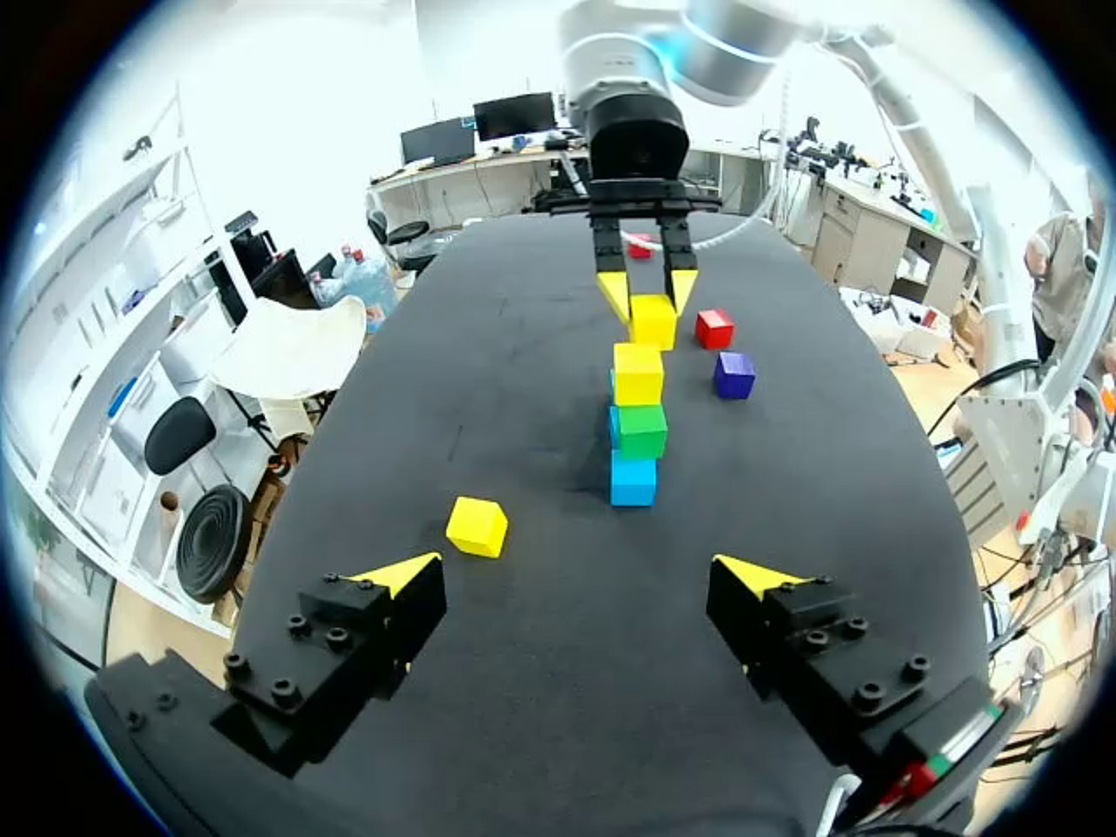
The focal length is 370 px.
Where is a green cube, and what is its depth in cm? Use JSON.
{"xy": [640, 422], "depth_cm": 23.7}
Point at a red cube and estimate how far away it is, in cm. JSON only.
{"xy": [715, 323], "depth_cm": 35.3}
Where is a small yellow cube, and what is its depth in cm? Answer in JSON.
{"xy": [653, 313], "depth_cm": 24.1}
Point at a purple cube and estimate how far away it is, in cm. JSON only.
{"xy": [734, 375], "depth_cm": 30.4}
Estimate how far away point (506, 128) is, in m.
2.12
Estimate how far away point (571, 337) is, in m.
0.40
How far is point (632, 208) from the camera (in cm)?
23.7
